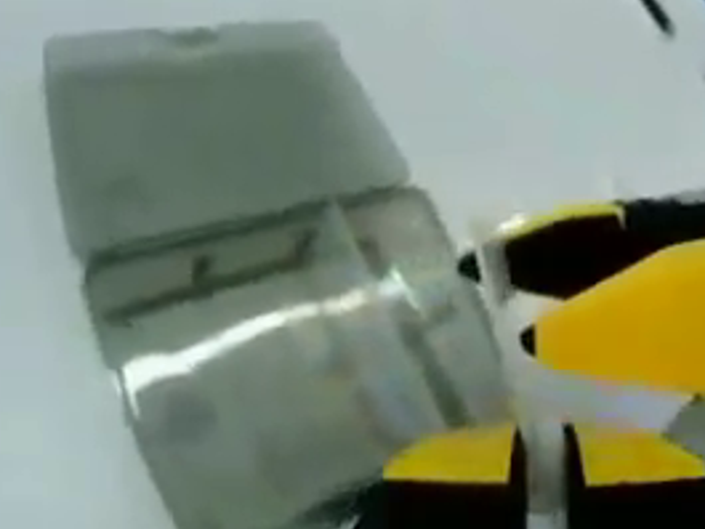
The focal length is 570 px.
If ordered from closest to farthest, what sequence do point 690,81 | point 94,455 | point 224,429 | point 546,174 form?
point 94,455, point 224,429, point 546,174, point 690,81

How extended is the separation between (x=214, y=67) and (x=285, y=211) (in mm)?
99

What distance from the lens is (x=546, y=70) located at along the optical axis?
1.403 ft

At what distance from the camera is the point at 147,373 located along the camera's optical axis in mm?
228

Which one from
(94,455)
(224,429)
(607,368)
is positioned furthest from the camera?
(224,429)

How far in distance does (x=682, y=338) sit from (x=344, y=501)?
0.19 meters

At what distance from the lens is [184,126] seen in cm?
25.8

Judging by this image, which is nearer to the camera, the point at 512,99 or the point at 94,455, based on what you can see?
the point at 94,455

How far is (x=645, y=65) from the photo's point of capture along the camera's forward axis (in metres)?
0.52

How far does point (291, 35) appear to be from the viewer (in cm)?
30.1

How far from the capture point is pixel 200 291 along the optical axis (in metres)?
0.25

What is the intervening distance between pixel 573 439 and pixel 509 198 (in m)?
0.27

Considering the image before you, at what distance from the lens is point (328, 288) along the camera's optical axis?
0.28 metres

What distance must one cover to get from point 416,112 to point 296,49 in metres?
0.09

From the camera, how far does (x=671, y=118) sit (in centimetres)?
49.3

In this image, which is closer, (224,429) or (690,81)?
(224,429)

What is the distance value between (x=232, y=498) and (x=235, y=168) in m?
0.14

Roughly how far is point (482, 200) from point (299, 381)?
165 mm

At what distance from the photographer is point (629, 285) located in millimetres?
86

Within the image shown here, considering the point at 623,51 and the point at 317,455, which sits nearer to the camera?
the point at 317,455

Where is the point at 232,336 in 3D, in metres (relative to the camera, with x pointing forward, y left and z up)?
(0.250, 0.055, -0.032)

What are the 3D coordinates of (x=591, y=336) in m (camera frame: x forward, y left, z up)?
(0.088, -0.039, -0.013)

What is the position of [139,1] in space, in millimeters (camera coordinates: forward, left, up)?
(291, 135, 142)
